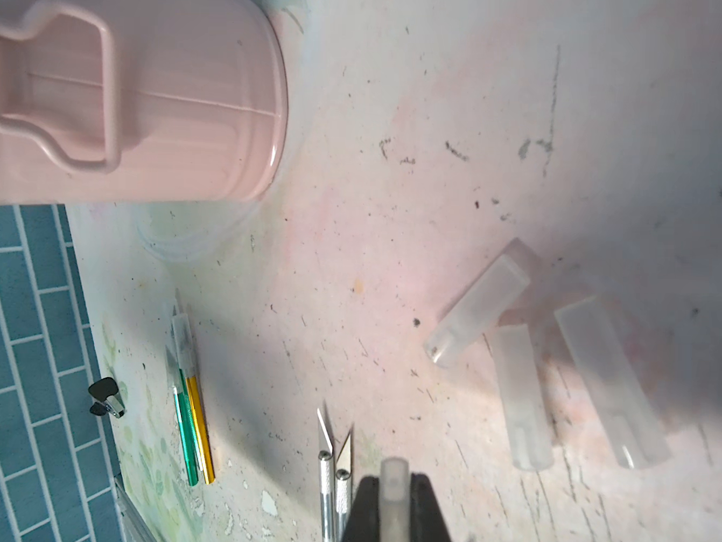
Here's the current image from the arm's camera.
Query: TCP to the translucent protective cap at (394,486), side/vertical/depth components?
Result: 0.1 inches to the right; 0.3 inches up; 0.2 inches back.
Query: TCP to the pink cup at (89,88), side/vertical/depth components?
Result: 3.7 inches to the left; 3.5 inches up; 2.4 inches forward.
